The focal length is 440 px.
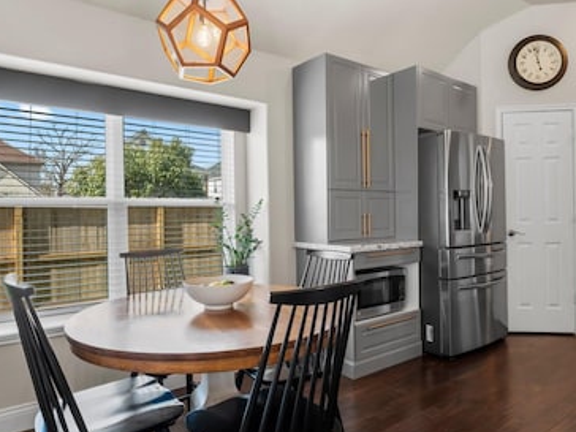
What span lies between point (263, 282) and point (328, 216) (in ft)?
2.37

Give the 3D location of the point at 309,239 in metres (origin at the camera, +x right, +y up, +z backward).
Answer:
(0.17, -0.18, -3.46)

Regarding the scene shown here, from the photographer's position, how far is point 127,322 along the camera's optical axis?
1.79m

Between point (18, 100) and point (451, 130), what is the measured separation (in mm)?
3162

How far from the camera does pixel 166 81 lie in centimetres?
296

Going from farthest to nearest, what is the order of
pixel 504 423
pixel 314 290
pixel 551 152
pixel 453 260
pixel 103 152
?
pixel 551 152 → pixel 453 260 → pixel 103 152 → pixel 504 423 → pixel 314 290

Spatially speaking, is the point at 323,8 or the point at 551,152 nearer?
the point at 323,8

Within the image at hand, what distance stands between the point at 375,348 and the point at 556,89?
3.07m

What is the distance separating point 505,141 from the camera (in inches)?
171

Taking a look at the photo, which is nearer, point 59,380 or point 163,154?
point 59,380

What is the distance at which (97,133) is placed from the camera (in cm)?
298

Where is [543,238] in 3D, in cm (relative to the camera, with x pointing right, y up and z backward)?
(245, -21, -427)

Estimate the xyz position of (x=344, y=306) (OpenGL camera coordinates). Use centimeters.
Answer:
(19, -31, -154)

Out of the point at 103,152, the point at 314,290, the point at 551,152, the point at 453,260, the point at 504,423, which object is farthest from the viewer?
the point at 551,152

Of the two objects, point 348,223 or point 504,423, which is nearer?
point 504,423

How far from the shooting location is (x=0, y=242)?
8.64ft

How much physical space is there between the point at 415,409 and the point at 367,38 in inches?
113

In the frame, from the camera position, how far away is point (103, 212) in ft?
9.87

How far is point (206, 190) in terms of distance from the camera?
11.4 ft

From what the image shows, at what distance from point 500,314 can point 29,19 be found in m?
4.17

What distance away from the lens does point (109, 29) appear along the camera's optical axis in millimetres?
2742

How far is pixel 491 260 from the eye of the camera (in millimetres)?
3880

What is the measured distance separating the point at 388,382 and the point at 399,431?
70 cm
